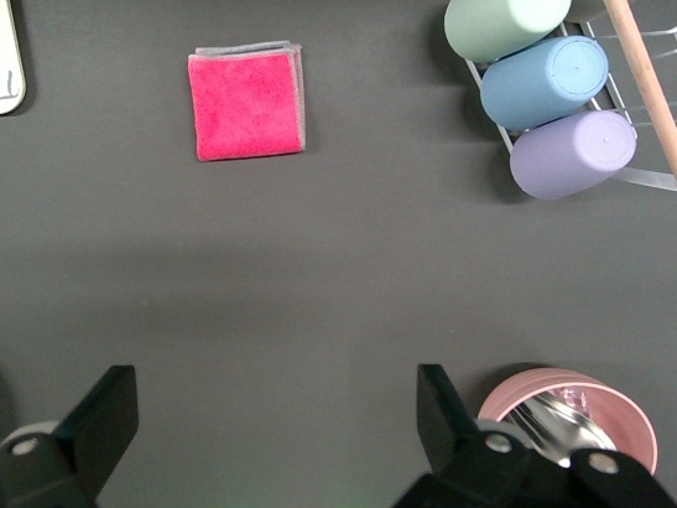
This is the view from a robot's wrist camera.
camera range to the pink cloth:
53 cm.
the pink cloth real width:
12 cm.
depth of the pink bowl:
55 cm.
